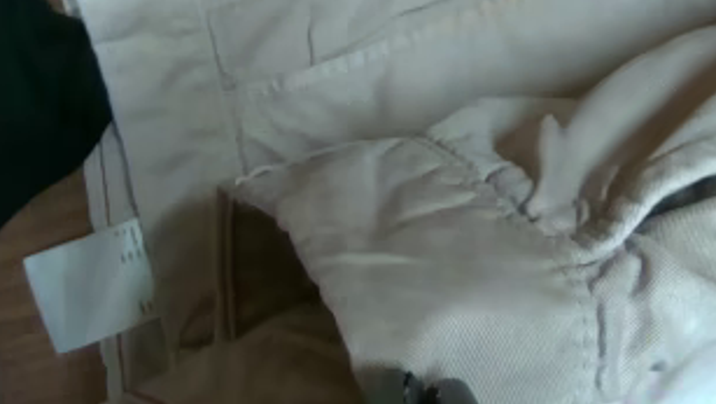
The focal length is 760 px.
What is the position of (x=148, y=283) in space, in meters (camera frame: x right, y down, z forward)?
(-0.073, 0.028, 0.278)

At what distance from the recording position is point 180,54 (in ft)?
0.913

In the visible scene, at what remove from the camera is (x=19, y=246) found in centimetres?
28.2

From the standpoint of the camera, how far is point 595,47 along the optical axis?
300 mm

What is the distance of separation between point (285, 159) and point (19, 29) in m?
0.103

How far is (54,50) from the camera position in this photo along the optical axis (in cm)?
27.4

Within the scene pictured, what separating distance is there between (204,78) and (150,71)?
0.061 feet

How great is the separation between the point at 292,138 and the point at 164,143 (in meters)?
0.045

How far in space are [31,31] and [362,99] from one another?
0.390 ft

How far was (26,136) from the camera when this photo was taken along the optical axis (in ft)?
0.899

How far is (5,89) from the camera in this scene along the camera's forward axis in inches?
10.68

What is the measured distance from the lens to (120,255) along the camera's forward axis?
0.278 m

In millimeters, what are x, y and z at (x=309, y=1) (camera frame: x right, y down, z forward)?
(-18, -76, 284)

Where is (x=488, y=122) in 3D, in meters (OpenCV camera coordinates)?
(0.049, -0.030, 0.280)

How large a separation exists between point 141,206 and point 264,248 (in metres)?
0.046

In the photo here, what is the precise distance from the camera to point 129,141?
0.274 m

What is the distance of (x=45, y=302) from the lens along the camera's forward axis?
0.281 m
